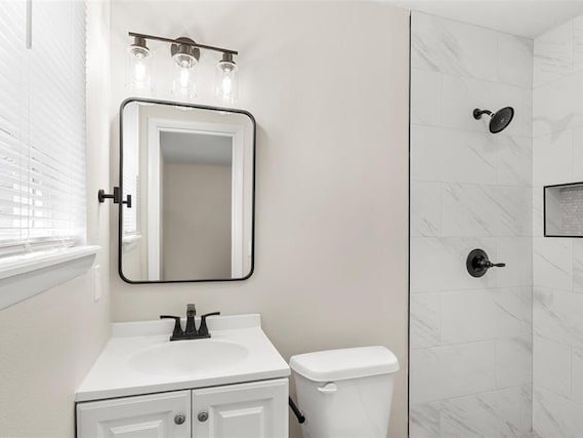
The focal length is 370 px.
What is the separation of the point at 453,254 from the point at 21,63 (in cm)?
205

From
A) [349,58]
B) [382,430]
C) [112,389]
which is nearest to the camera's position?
[112,389]

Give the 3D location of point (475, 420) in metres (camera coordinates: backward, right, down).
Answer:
(-2.11, 1.05, 1.15)

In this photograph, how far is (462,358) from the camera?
2.10 m

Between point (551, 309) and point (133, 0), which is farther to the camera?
point (551, 309)

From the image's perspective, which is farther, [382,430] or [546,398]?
[546,398]

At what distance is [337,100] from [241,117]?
51cm

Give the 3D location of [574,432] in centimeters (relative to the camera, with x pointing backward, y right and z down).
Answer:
(-202, 154, 116)

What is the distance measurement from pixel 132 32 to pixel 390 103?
4.26ft

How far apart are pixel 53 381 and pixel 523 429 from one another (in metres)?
2.54

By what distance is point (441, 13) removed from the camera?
80.7 inches

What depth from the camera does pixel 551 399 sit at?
2142 millimetres

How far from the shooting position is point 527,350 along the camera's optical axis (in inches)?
88.4

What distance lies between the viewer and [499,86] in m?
2.21

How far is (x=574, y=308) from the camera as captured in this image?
2.03 metres

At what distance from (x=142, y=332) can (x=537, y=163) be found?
239cm

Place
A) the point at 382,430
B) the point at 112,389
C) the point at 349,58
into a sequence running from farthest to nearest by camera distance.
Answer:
the point at 349,58 → the point at 382,430 → the point at 112,389

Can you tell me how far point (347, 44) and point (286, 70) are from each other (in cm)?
38

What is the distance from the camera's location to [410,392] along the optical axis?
6.50 feet

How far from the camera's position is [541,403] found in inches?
86.7

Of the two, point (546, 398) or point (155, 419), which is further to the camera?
point (546, 398)

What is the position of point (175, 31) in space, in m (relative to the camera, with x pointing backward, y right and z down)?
(-1.65, -0.52, -0.84)

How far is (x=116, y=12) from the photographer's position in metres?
1.58
